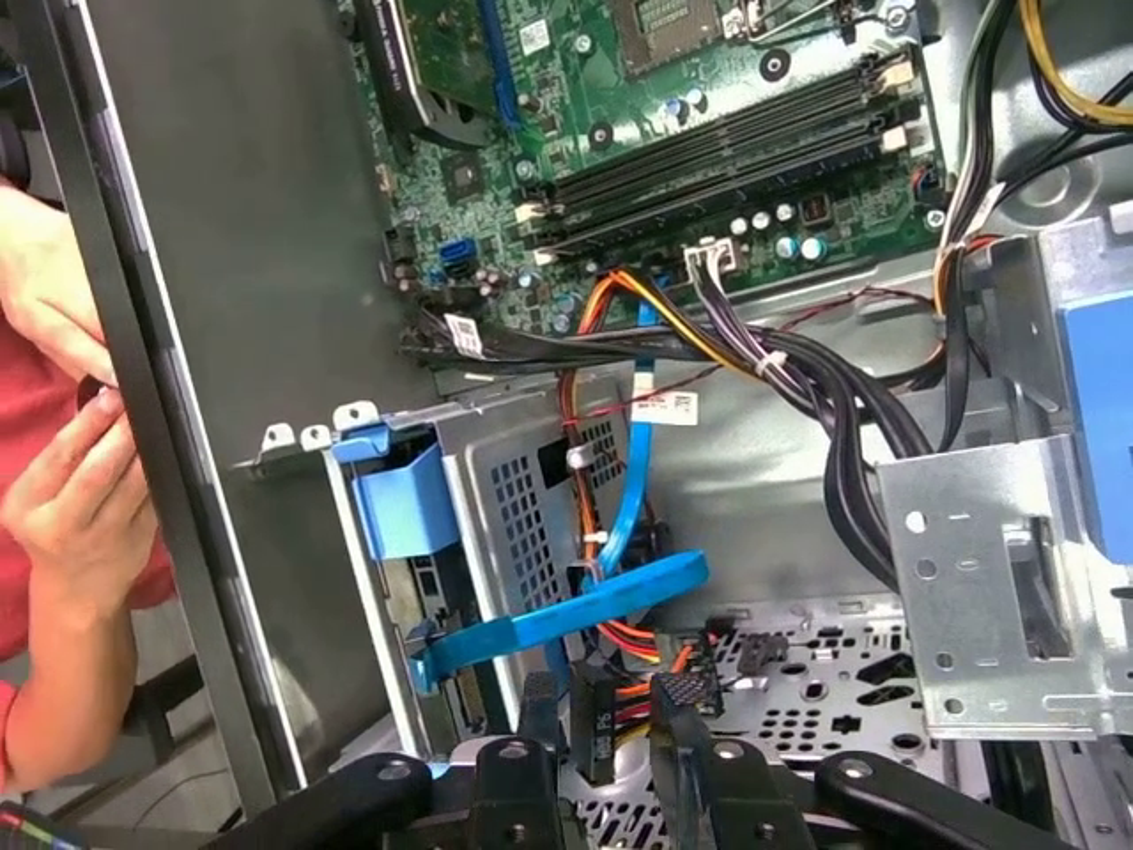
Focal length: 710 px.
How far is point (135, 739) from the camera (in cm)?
68.1
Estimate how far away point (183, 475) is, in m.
0.224
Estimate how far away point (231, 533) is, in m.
0.228
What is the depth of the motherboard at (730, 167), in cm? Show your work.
Physical size ≈ 25.2 cm
Edges: (377, 167), (940, 167)
Apparent size = 940 - 377 = 563 px
Distance from the camera = focal length × physical size / apparent size = 710 × 25.2 / 563 = 31.8 cm
